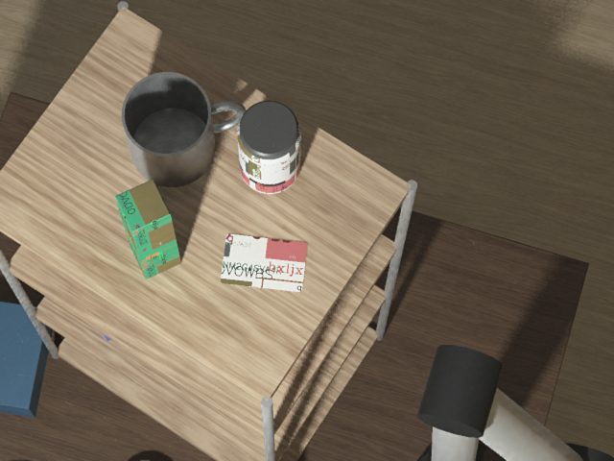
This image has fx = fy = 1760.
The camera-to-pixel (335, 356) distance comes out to 8 ft.
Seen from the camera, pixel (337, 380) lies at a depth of 8 ft.
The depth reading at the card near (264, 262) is 6 ft.
